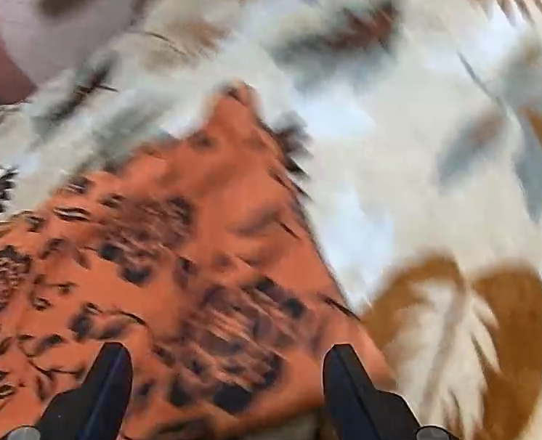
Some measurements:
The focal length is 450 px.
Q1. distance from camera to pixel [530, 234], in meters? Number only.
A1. 0.197

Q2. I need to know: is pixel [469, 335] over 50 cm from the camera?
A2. no

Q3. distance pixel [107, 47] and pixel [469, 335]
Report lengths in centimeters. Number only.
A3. 54.8

